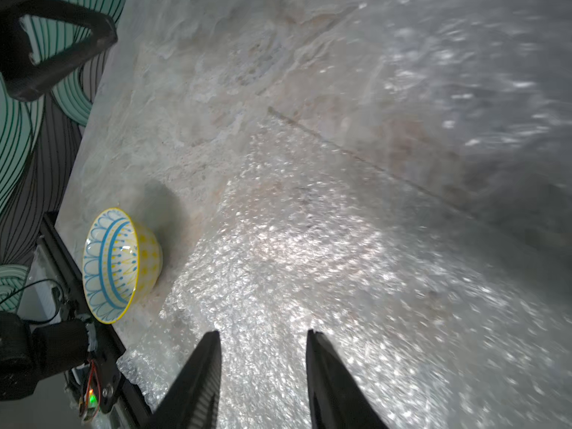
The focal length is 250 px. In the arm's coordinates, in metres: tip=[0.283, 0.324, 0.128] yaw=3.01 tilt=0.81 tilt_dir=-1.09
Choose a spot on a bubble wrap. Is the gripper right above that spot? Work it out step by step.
Bubble wrap: at (465, 330)
Where the gripper would land: (335, 298)
Error right in the picture ~ 0.078 m
Error up in the picture ~ -0.011 m
Picture right, in the arm's axes = (cos(yaw), sin(yaw)) = (cos(3.01), sin(3.01)) = (-0.991, 0.131)
Picture up, in the arm's axes = (-sin(yaw), cos(yaw)) = (-0.131, -0.991)
Move = error right * picture right + error up * picture up = 0.078 * (-0.991, 0.131) + (-0.011) * (-0.131, -0.991) = (-0.076, 0.021) m
New position = tip + move = (0.283, 0.324) + (-0.076, 0.021) = (0.207, 0.345) m
Length of the move = sqrt((-0.076)**2 + 0.021**2) = 0.079 m
Lined up (within 0.02 m)? 0.079 >= 0.02, so no
